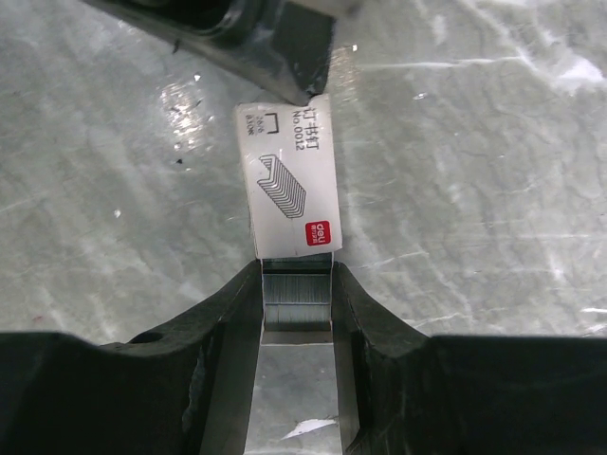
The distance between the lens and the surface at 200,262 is 15.0cm.
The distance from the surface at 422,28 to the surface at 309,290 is 10.6cm.
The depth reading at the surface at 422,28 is 13.1cm.
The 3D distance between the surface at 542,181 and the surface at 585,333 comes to 7.6cm.
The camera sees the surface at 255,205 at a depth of 13.5cm.
